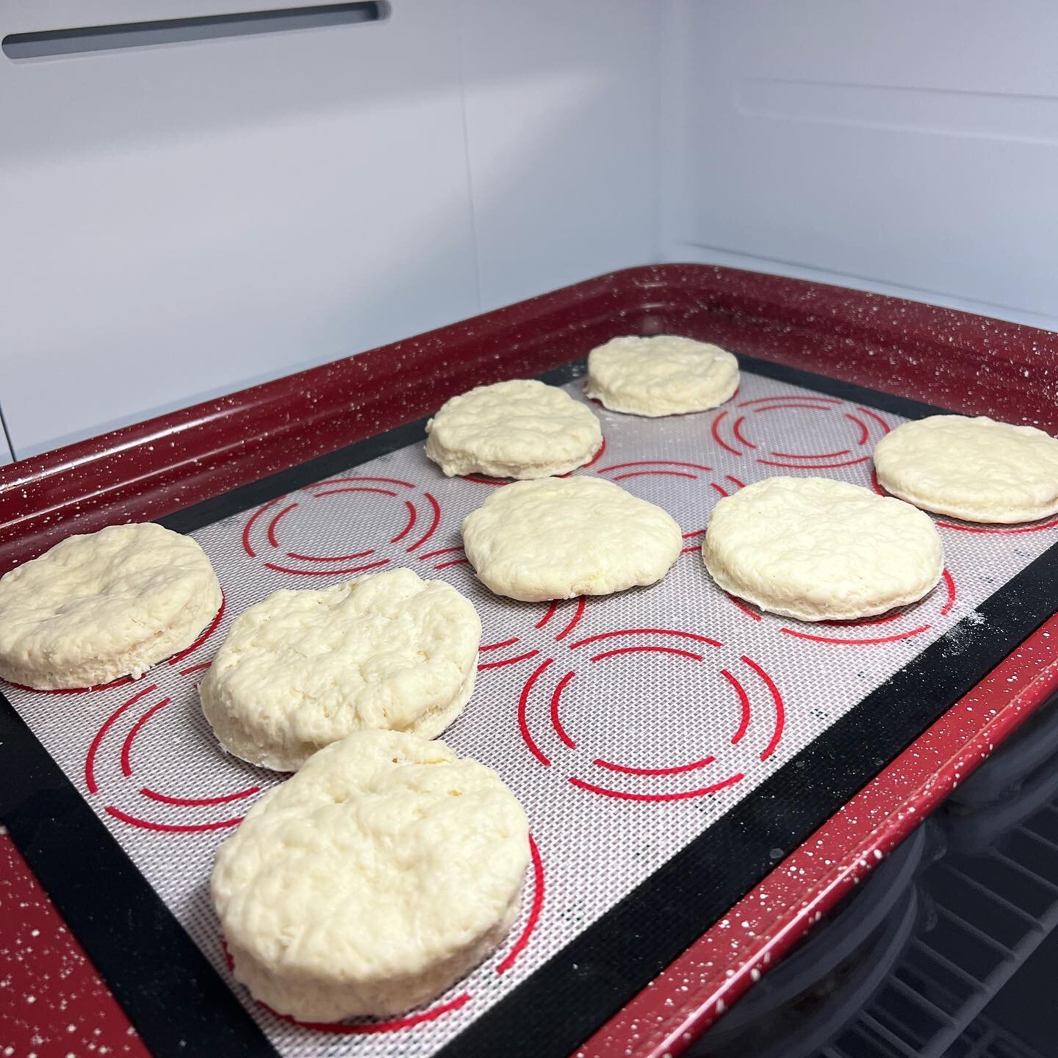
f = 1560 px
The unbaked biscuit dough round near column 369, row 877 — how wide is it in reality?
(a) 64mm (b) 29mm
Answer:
a
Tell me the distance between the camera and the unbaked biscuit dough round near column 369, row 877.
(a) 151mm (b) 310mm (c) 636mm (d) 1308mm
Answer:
b
